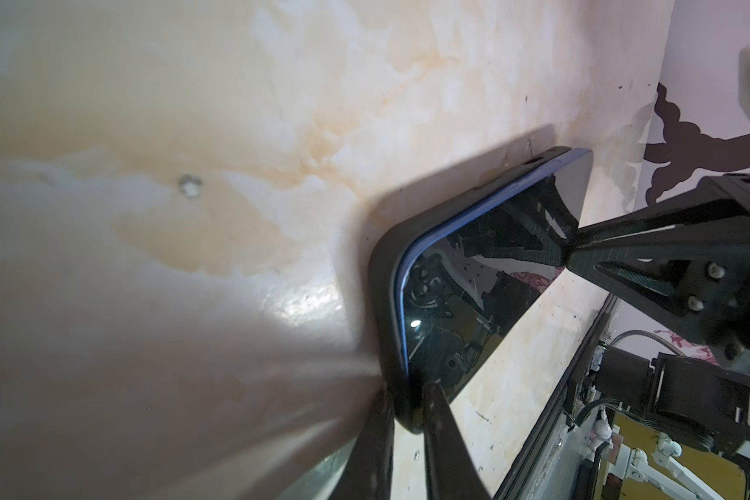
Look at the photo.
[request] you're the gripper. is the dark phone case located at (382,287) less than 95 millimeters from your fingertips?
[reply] Yes.
